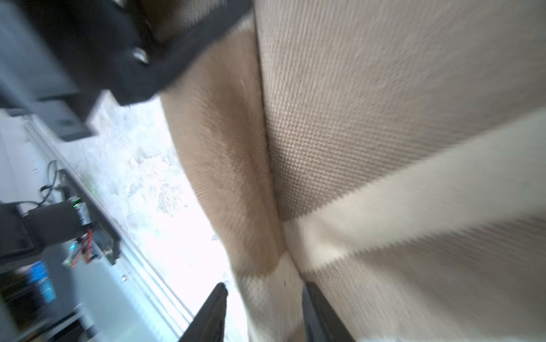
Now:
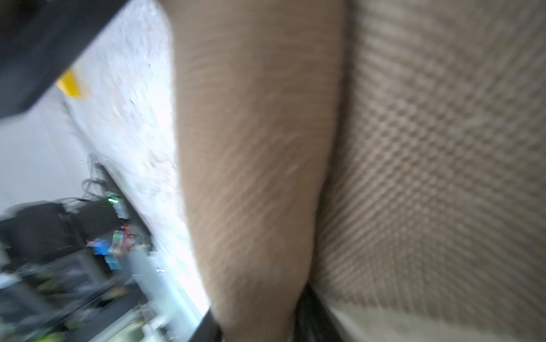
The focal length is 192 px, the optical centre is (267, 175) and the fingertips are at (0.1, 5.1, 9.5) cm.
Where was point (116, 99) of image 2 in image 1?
[108, 104]
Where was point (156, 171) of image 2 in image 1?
[142, 167]
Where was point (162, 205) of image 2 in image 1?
[142, 201]
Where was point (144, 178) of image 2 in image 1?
[124, 177]
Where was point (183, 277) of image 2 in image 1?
[152, 281]
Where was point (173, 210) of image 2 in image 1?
[155, 204]
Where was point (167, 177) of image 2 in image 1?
[154, 171]
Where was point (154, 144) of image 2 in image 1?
[145, 142]
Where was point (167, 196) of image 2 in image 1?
[151, 190]
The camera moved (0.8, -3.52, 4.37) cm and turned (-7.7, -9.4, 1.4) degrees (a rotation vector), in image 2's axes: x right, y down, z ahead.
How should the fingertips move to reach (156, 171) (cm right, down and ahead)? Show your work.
Match in image 1: (142, 167)
Lens distortion: small
With the camera's turn undone = (142, 167) rotated by (7.7, 9.4, -1.4) degrees = (181, 145)
Parallax in y = 145 − 171 = -26 px
Pixels from centre = 145 − 175 = -30 px
Depth = (focal length × move down − pixels from centre × move ahead) / parallax = (192 × (-3.52) − (-30) × 4.37) / (-26) = (-675.84 − (-131.1)) / (-26) = -544.74 / (-26) = 21.0 cm
Right of the camera = (x − centre x) × depth / focal length = (156 − 267) × 21.0 / 192 = -12.1 cm
Down from the camera = (y − centre y) × depth / focal length = (171 − 175) × 21.0 / 192 = -0.4 cm
Offset = (right, down, depth) − fingertips = (-12.1, -0.4, 21.0) − (0.1, 5.1, 9.5) = (-12.2, -5.5, 11.5) cm
Between the fingers? no
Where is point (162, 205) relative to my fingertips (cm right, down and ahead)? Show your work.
Match in image 1: (142, 201)
Lens distortion: small
With the camera's turn undone = (142, 201) rotated by (7.7, 9.4, -1.4) degrees = (184, 176)
Parallax in y = 176 − 205 = -29 px
Pixels from centre = 176 − 175 = 1 px
Depth = (focal length × move down − pixels from centre × move ahead) / parallax = (192 × (-3.52) − 1 × 4.37) / (-29) = (-675.84 − 4.37) / (-29) = -680.21 / (-29) = 23.5 cm
Right of the camera ≈ -12.9 cm
Down from the camera ≈ 3.4 cm
Offset = (right, down, depth) − fingertips = (-12.9, 3.4, 23.5) − (0.1, 5.1, 9.5) = (-13.0, -1.7, 14.0) cm
Between the fingers? no
